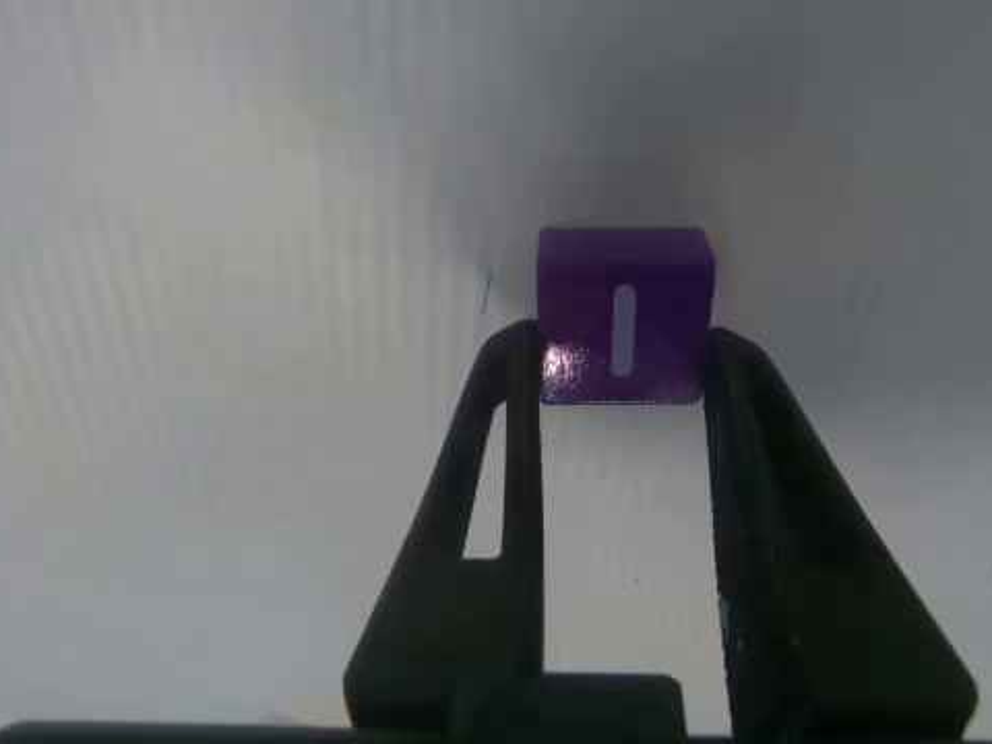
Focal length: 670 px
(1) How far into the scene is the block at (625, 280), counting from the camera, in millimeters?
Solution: 111 mm
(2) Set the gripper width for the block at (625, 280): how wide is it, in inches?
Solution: 1.1 in
